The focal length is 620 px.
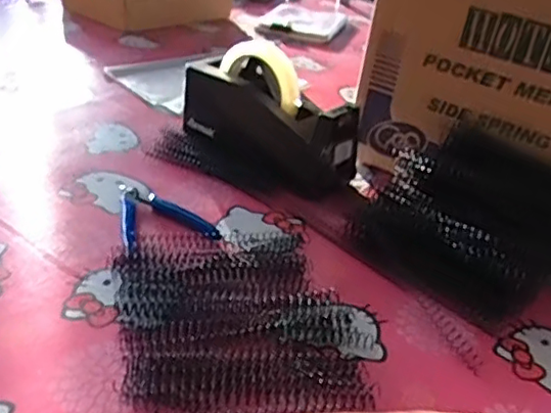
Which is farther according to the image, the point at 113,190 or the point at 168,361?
the point at 113,190

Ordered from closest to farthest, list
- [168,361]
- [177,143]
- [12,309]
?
1. [168,361]
2. [12,309]
3. [177,143]

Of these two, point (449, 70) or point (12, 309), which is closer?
point (12, 309)

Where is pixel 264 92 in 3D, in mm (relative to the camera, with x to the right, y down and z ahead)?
(-12, -121, 654)

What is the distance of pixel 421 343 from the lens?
1.561ft

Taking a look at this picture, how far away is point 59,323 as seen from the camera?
44.5cm

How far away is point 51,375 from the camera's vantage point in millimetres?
403

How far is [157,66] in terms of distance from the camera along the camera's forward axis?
925 millimetres

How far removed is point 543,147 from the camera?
61.1 centimetres

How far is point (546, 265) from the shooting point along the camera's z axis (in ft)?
1.848

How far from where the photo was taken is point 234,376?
1.337ft

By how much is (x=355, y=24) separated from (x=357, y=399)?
111.8 centimetres

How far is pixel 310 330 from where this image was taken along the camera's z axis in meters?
0.459

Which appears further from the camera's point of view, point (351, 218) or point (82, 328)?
point (351, 218)

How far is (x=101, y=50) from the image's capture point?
1073mm

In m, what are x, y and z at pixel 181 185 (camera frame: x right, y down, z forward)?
(-0.097, -0.022, 0.636)

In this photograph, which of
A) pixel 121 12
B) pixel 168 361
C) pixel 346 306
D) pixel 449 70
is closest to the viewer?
pixel 168 361

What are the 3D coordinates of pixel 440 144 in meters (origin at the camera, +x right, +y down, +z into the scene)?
(0.172, -0.065, 0.651)

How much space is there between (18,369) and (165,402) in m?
0.102

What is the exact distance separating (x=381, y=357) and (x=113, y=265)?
21.9cm

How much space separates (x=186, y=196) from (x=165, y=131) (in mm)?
145

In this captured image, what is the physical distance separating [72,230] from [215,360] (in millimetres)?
210

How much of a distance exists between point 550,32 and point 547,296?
0.245 metres
